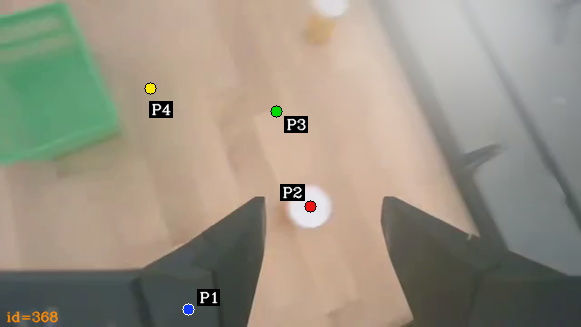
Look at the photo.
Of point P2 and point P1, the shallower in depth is point P1.
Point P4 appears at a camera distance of thirty-seven centimetres.
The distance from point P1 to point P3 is thirty-five centimetres.
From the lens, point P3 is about thirty-nine centimetres away.
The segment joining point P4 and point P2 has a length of twenty-five centimetres.
